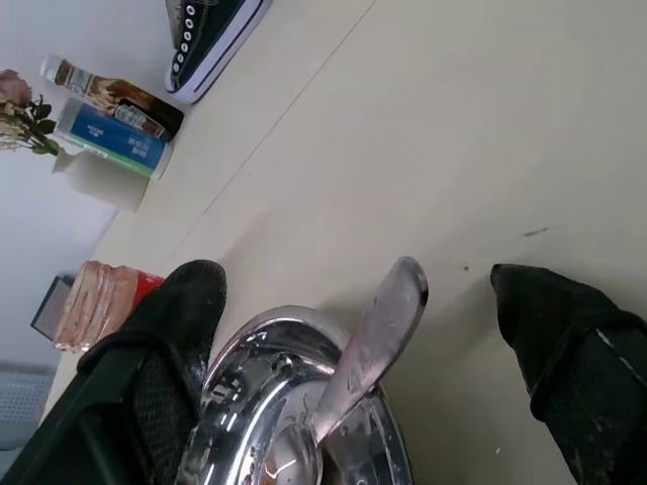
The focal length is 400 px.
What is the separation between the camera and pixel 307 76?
0.283m

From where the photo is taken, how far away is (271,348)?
0.517 feet

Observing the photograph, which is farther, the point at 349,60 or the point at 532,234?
the point at 349,60

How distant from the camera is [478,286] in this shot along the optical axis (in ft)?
0.369

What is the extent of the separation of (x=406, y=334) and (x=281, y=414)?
94 mm

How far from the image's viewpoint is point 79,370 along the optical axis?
63 mm

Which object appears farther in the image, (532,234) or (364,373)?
(532,234)

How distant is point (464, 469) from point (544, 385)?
0.031m

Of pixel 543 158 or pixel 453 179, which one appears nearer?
pixel 543 158

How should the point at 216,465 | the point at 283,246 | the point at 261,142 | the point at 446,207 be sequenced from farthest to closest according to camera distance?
1. the point at 261,142
2. the point at 283,246
3. the point at 216,465
4. the point at 446,207

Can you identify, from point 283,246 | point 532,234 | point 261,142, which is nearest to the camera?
point 532,234

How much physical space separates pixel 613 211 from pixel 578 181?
0.041 feet

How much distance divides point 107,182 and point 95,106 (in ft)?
0.418

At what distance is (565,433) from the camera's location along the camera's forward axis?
0.231 feet

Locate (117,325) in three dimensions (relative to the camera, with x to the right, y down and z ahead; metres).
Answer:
(-0.114, 0.048, 0.223)

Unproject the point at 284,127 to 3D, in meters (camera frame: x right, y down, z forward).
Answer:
(-0.025, -0.081, 0.283)

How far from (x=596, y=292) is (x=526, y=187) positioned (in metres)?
0.048

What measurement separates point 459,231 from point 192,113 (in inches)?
22.14

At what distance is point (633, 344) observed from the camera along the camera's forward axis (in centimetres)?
6.1

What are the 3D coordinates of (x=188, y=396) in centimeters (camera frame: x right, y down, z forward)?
(-2.4, 2.9, 7.3)

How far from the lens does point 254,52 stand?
431 mm

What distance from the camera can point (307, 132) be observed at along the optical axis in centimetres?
24.9

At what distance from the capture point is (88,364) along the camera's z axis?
63 millimetres
